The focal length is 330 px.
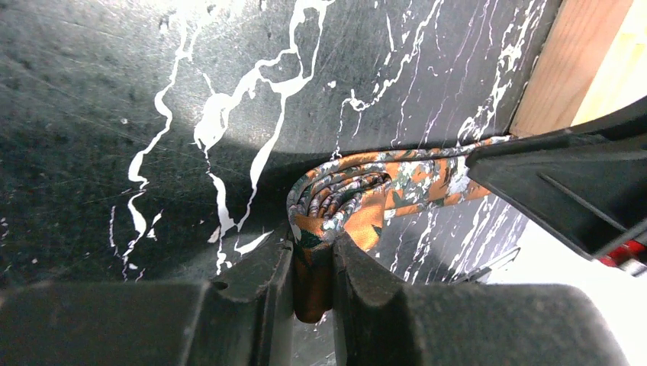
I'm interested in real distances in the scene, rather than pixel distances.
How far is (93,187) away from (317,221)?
0.075m

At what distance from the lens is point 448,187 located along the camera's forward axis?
9.41 inches

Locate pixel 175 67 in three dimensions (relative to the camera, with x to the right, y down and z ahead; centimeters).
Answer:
(-4.3, -3.6, 10.0)

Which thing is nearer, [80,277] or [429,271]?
[80,277]

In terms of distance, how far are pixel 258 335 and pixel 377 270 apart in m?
0.041

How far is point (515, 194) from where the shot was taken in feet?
0.624

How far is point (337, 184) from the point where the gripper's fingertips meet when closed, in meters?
0.024

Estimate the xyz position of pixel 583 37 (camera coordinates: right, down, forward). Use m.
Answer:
(0.232, -0.130, 0.284)

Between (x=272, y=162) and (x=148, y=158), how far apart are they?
51mm

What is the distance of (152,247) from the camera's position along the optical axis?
0.397 feet

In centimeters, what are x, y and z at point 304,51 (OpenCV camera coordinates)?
(-0.5, -5.3, 12.9)

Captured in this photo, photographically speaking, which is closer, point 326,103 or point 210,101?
point 210,101

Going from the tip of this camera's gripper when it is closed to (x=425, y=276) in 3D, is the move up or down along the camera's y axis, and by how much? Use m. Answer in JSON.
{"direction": "down", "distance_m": 0.082}

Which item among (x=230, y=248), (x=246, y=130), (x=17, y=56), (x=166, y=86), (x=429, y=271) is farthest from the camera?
(x=429, y=271)

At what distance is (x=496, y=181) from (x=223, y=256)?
15.6cm

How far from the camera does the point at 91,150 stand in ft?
0.308

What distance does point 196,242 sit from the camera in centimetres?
13.3

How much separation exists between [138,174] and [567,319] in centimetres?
11.2

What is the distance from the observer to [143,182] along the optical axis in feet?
0.354

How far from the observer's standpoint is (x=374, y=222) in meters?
0.175

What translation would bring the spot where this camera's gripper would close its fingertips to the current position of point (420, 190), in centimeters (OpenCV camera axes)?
(7.0, -1.5, 6.7)

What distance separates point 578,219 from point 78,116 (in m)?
0.234

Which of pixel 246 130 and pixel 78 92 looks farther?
pixel 246 130

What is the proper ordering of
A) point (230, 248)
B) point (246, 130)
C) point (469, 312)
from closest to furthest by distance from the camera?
point (469, 312) < point (246, 130) < point (230, 248)

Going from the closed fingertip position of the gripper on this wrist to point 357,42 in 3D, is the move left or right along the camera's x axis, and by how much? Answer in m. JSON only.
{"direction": "right", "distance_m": 0.020}

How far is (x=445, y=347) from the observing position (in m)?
0.030

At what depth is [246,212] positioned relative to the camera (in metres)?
0.145
